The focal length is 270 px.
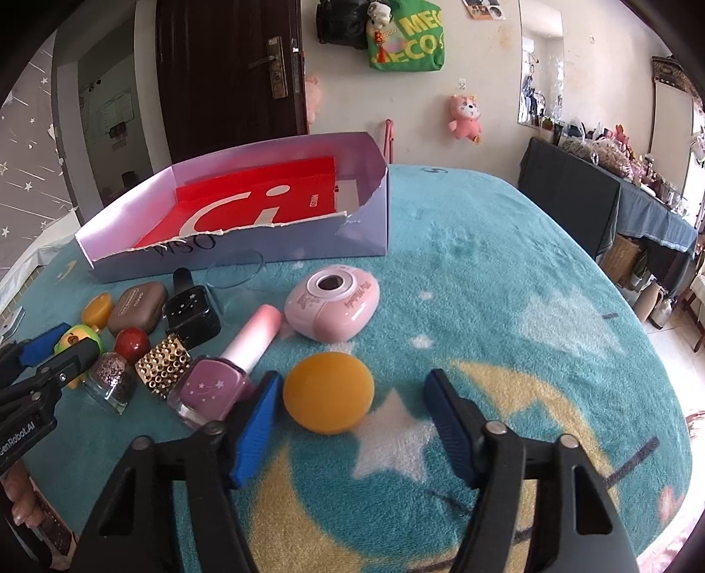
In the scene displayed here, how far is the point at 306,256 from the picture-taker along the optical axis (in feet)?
0.65

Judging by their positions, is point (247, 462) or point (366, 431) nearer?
point (247, 462)

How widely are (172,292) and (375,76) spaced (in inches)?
49.28

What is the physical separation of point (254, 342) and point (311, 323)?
0.101 feet

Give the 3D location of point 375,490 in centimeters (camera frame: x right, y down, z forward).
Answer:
(0.9, 7.2, 8.7)

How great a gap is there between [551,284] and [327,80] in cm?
126.0

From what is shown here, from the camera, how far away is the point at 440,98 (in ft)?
3.06

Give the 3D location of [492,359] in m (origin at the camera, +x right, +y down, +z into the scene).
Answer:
(0.074, 0.028, 0.128)

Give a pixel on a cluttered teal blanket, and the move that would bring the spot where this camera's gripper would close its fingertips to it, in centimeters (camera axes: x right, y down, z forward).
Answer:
[506,273], offset (11.6, -6.1, 5.3)

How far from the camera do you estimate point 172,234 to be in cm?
26.4

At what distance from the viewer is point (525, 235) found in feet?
0.75

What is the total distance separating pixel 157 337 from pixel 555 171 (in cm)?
141.7

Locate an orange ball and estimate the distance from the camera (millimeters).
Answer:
(328, 386), 106 millimeters

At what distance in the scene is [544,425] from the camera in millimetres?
96

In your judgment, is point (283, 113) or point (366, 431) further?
point (283, 113)

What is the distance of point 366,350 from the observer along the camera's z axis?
138 mm

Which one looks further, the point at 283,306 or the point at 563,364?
the point at 283,306

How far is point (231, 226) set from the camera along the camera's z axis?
25.8 centimetres

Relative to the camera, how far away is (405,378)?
0.410ft
